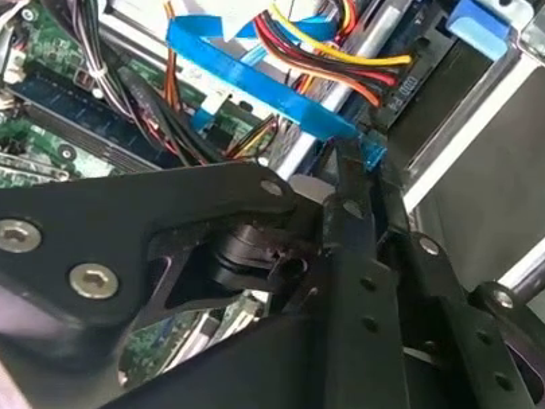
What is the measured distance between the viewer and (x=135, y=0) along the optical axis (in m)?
0.30

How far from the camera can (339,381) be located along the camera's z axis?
0.07 meters

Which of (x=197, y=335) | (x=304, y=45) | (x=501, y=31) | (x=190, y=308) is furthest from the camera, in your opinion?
(x=197, y=335)

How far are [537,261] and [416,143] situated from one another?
0.177 ft

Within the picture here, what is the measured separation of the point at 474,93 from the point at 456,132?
0.49 inches

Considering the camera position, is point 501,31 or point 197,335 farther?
point 197,335

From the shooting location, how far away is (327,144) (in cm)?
15.5

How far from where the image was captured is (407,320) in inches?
4.28

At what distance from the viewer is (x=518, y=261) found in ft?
0.54

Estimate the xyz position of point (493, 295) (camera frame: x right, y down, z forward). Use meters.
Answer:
(0.049, 0.020, 0.113)

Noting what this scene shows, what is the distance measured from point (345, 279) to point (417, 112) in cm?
8.8

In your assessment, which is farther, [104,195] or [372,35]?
[372,35]

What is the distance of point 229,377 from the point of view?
0.231 feet

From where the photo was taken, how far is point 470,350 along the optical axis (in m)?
0.09

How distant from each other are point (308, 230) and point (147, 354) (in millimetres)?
350

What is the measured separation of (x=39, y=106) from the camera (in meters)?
0.30

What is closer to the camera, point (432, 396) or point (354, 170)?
point (432, 396)

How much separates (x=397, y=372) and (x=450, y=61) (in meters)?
0.10

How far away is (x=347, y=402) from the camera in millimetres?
64

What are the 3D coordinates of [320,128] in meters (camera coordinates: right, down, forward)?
(0.015, -0.023, 0.163)

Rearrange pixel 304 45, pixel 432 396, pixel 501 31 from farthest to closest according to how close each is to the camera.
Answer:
pixel 304 45 → pixel 501 31 → pixel 432 396

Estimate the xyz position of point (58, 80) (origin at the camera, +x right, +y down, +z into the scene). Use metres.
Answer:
(-0.121, -0.071, 0.316)

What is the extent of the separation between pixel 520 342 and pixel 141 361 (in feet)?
1.22
